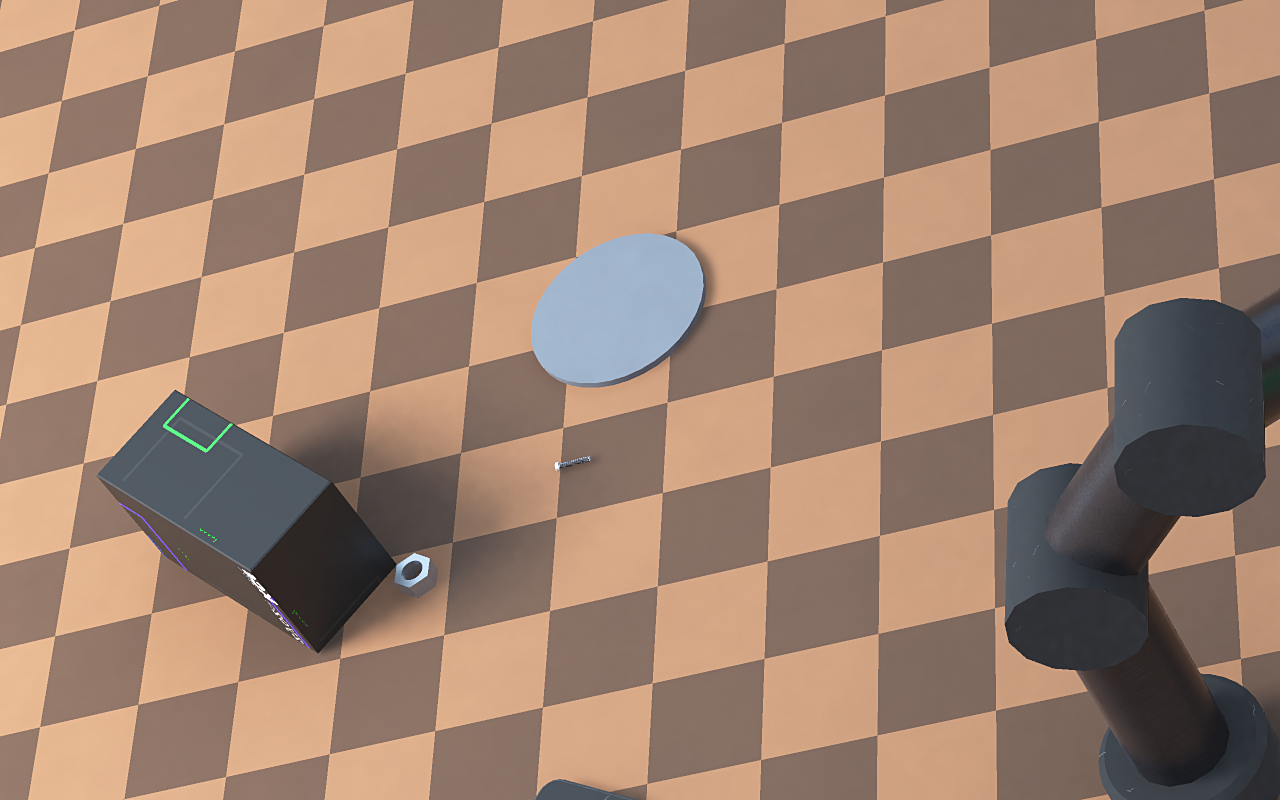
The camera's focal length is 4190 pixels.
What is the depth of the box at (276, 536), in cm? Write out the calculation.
True size ≈ 15.7 cm
Opposite edges: (127, 442), (369, 595)
Size in the image = √((369 − 127)² + (595 − 442)²) = 286 px
Distance = focal length × true size ÷ size in the image = 4190 × 15.7 ÷ 286 = 230.0 cm
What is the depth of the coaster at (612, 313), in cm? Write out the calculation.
True size ≈ 10.0 cm
Opposite edges: (538, 358), (699, 262)
Size in the image = √((699 − 538)² + (358 − 262)²) = 187 px
Distance = focal length × true size ÷ size in the image = 4190 × 10.0 ÷ 187 = 224.1 cm
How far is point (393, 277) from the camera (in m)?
2.335
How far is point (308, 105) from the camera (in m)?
2.457
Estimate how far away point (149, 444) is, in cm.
221.7
